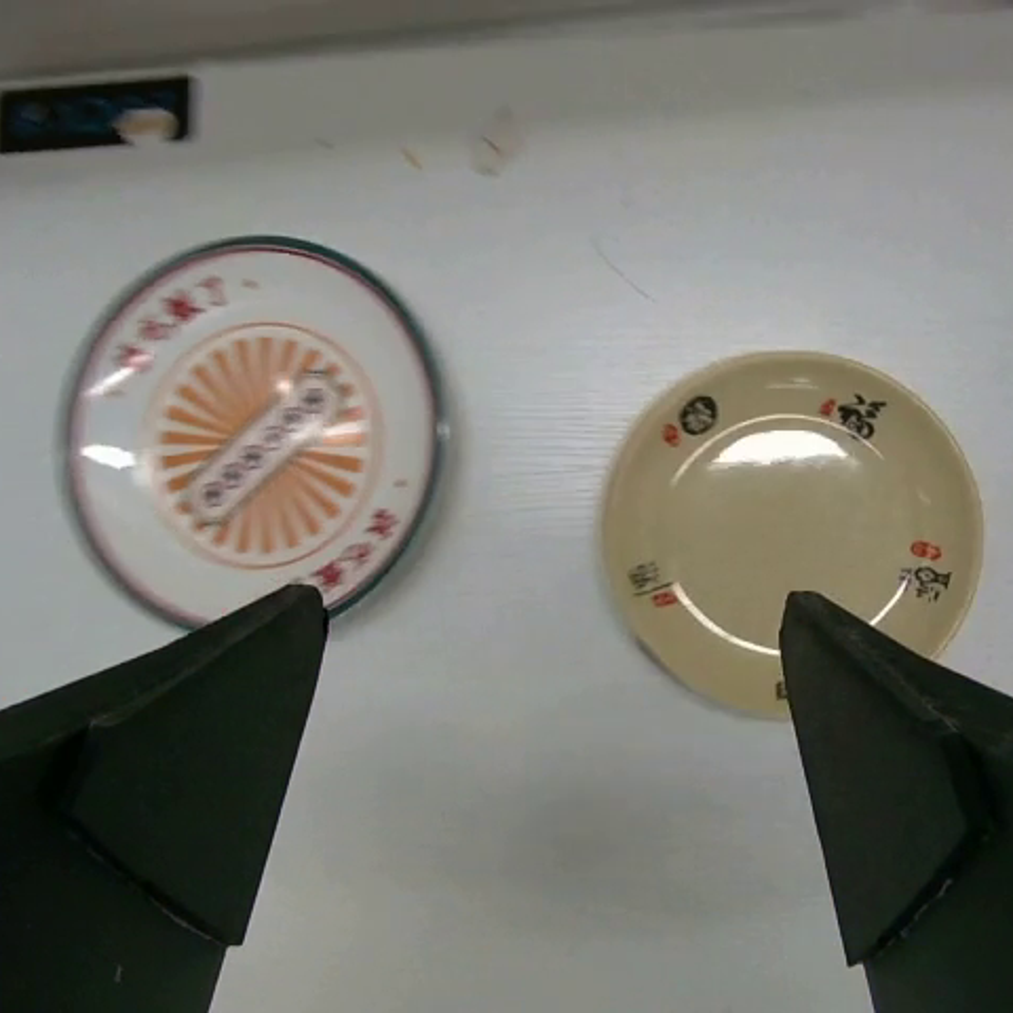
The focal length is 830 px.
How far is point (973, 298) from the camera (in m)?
0.367
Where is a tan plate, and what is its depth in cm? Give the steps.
Pixel: (788, 473)
Endpoints: (614, 597), (961, 453)
Span in pixels = √((961 − 614)² + (597 − 453)²) = 376 px
True span ≈ 16.5 cm
Depth = focal length × true span ÷ span in pixels = 830 × 16.5 ÷ 376 = 36.4 cm
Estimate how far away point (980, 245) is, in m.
0.368
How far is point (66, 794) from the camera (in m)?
0.078
